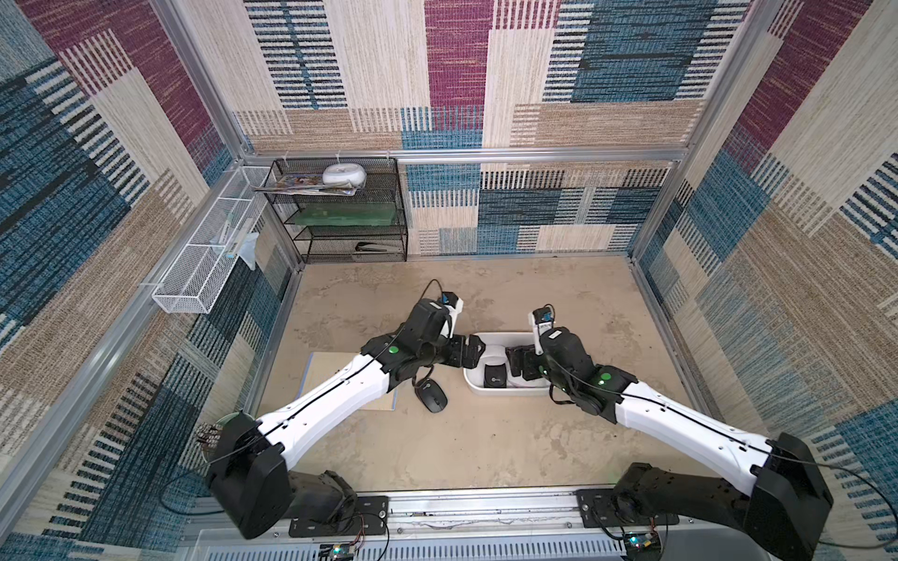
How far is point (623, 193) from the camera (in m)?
1.090
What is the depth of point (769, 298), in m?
0.743
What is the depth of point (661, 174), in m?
1.035
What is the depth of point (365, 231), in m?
1.173
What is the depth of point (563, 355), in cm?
61.0
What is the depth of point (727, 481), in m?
0.456
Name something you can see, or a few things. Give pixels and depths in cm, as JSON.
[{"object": "black mesh shelf rack", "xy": [346, 209], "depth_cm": 110.0}, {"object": "green board on shelf", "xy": [343, 214], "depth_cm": 98.6}]
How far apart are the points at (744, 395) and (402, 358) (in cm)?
80.3
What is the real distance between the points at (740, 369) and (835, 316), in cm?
25.2
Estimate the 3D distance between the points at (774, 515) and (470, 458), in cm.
54.9
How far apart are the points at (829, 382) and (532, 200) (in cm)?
78.0
